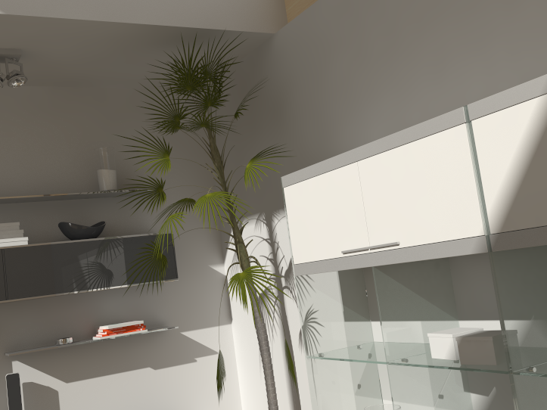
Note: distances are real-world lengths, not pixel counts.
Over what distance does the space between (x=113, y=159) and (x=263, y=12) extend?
135 cm

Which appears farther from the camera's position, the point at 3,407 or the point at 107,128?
the point at 107,128

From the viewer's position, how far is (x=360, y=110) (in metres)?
3.28

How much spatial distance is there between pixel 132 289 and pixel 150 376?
58 centimetres

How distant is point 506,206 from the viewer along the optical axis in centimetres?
204

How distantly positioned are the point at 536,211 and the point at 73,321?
3.11 m

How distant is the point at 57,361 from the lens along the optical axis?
4124 millimetres

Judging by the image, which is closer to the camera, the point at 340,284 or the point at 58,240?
the point at 340,284

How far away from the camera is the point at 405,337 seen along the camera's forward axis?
265 centimetres

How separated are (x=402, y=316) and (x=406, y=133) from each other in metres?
0.74

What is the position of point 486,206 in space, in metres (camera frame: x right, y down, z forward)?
(0.67, 0.00, 2.11)

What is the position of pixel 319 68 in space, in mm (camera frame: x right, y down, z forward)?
(246, -727, 3561)

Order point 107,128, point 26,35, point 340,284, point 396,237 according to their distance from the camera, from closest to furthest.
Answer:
point 396,237
point 340,284
point 26,35
point 107,128

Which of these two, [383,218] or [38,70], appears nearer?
[383,218]

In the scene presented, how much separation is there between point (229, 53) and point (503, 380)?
8.35ft

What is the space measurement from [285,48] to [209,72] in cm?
48

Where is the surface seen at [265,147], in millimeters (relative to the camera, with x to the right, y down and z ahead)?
(-46, -356, 4121)

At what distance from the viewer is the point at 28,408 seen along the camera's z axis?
4.00 m

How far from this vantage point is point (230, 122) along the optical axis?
453 centimetres

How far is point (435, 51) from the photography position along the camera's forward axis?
2808 millimetres

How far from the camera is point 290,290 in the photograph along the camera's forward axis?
398cm

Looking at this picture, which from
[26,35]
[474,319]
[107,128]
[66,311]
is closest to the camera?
[474,319]

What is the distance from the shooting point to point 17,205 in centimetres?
415
